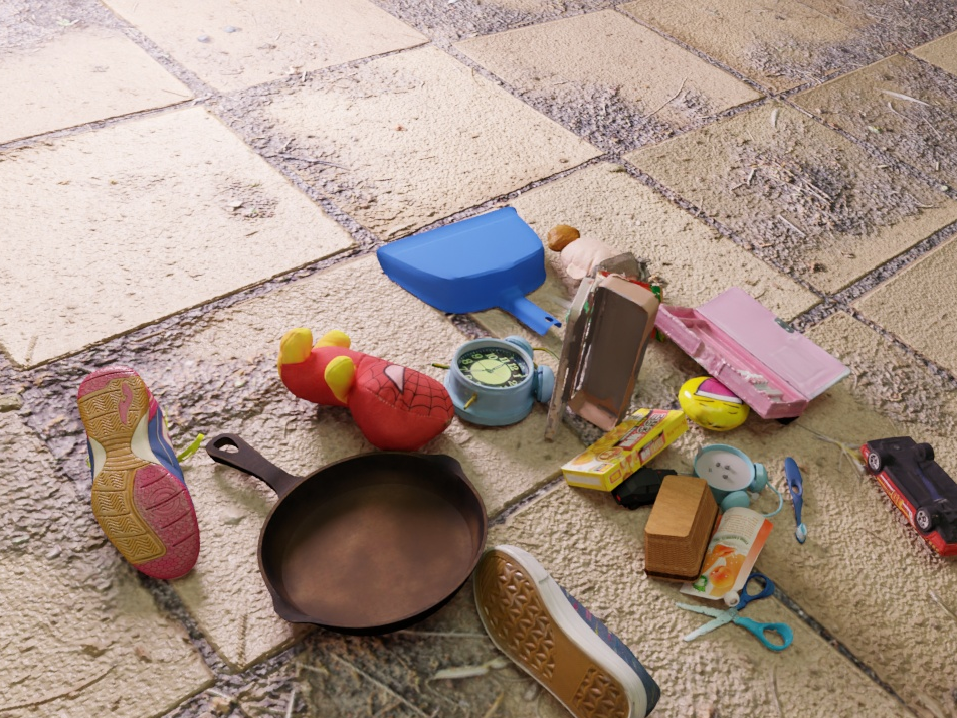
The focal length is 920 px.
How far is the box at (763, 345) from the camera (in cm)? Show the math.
Edge pixels: (663, 304), (799, 416)
Physical size parallel to the image plane ≈ 24.0 cm
Size in the image = √((799 − 663)² + (416 − 304)²) = 176 px
Depth = focal length × physical size ÷ size in the image = 920 × 24.0 ÷ 176 = 125.5 cm
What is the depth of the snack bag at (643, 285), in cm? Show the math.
Edge pixels: (596, 266), (666, 338)
Physical size parallel to the image plane ≈ 14.0 cm
Size in the image = √((666 − 596)² + (338 − 266)²) = 100 px
Depth = focal length × physical size ÷ size in the image = 920 × 14.0 ÷ 100 = 128.8 cm
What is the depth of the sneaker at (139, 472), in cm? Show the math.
Edge pixels: (96, 371), (167, 578)
Physical size parallel to the image plane ≈ 23.1 cm
Size in the image = √((167 − 96)² + (578 − 371)²) = 219 px
Depth = focal length × physical size ÷ size in the image = 920 × 23.1 ÷ 219 = 97.0 cm
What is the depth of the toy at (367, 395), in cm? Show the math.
Edge pixels: (279, 344), (447, 428)
Physical size parallel to the image plane ≈ 22.0 cm
Size in the image = √((447 − 279)² + (428 − 344)²) = 188 px
Depth = focal length × physical size ÷ size in the image = 920 × 22.0 ÷ 188 = 107.7 cm
